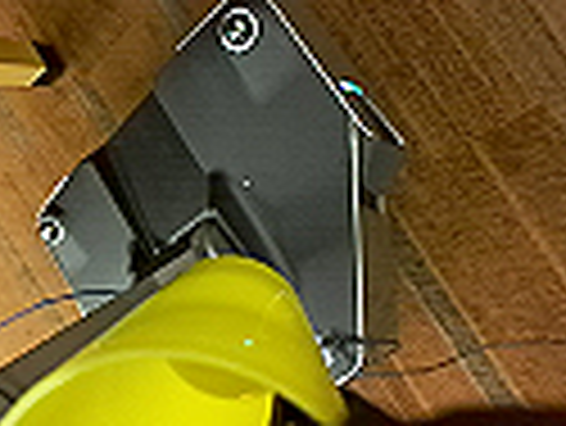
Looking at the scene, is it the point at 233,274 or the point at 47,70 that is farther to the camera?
the point at 47,70

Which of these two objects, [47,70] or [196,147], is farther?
[47,70]

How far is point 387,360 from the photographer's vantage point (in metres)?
0.923

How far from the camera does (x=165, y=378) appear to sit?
0.141m

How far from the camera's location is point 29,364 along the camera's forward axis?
1.090 feet

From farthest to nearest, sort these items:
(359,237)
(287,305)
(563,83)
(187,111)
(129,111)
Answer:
(129,111), (563,83), (187,111), (359,237), (287,305)

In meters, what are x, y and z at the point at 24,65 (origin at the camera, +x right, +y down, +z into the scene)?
(-0.584, -0.335, 0.878)

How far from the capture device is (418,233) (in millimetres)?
831

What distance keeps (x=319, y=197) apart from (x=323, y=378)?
44.7 centimetres

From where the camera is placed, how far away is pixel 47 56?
1.005 metres

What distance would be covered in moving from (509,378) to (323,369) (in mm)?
903

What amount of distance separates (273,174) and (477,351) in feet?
1.963

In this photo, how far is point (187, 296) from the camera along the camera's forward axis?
0.140 metres

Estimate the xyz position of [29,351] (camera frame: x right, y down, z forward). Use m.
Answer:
(-0.223, 0.122, 0.342)

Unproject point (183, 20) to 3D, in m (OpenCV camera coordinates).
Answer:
(-0.215, -0.416, 0.866)

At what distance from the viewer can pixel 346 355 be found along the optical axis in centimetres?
56.6

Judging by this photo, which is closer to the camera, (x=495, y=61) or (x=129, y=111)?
(x=495, y=61)

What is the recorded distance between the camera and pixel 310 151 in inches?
21.52

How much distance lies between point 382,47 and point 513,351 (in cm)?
63.6

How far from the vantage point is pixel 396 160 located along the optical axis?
0.600 meters

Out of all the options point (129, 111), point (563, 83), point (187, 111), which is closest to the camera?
point (187, 111)

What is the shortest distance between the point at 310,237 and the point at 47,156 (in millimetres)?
901

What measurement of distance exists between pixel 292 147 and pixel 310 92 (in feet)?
0.242
